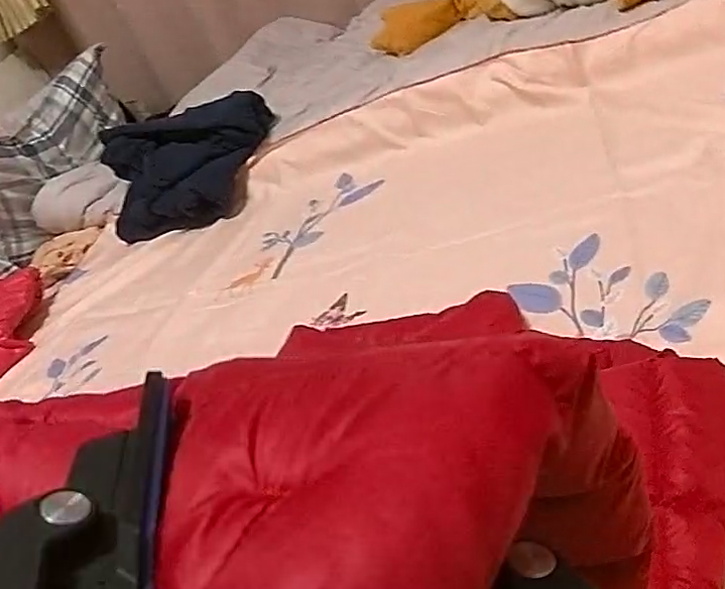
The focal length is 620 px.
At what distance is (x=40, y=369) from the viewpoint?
752mm

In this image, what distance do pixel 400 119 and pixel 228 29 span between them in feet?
3.368

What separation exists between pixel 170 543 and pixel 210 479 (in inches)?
0.45

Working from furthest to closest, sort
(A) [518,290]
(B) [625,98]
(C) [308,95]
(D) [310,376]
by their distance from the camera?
(C) [308,95], (B) [625,98], (A) [518,290], (D) [310,376]

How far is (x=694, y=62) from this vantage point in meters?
0.615

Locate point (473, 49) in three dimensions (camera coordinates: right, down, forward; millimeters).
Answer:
(167, -329, 809)

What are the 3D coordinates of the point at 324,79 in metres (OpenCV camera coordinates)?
(-0.063, -0.411, 1.145)

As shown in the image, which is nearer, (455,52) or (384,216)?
(384,216)

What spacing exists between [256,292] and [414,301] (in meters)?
0.218

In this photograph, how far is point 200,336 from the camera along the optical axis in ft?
2.134

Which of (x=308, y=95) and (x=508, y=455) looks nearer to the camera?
(x=508, y=455)

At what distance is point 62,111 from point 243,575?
1575 mm

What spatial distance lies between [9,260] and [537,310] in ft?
3.830

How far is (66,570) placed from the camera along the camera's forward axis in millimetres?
68

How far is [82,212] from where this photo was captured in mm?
1123

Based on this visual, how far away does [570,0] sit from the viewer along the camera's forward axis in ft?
2.646

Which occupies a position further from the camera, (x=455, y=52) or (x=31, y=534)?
(x=455, y=52)

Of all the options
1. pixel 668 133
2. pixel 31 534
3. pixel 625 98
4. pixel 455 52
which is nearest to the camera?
pixel 31 534

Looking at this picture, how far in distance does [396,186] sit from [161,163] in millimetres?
426

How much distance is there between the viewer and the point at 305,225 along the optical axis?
776mm

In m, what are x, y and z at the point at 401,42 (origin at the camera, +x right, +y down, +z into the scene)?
(0.087, -0.446, 1.060)

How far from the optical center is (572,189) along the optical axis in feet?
1.822

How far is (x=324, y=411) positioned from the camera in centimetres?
8.8
